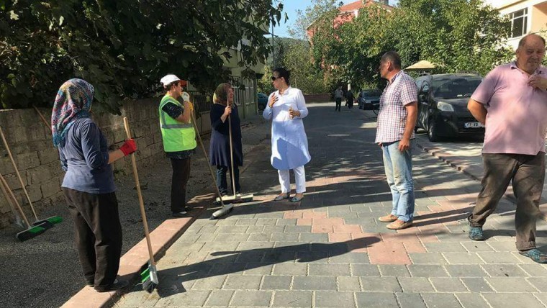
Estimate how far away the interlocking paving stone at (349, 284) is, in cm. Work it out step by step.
Edge pixels: (337, 283), (360, 285)
Real size: about 19.3 cm
Size in pixels = sqrt((360 - 337)^2 + (285 - 283)^2) = 23 px
Focal length: about 380 px
Distance from the camera = focal length * real size / size in pixels = 380 * 19.3 / 23 = 318.9 cm
